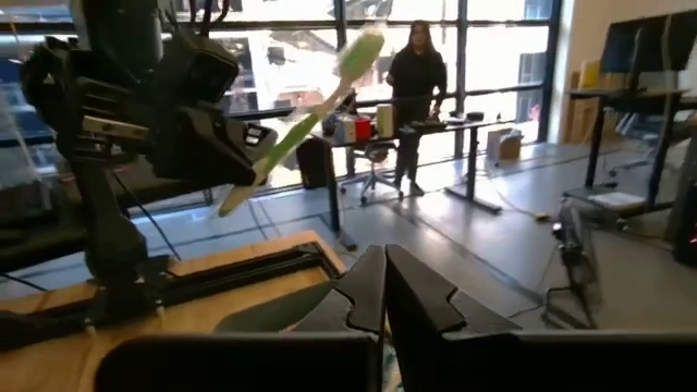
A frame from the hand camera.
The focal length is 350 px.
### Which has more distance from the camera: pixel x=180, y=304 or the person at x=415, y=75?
the person at x=415, y=75

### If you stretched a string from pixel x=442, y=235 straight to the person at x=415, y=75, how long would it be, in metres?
1.31 m

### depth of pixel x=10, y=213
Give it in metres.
0.89 m

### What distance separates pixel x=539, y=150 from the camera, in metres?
4.85 m

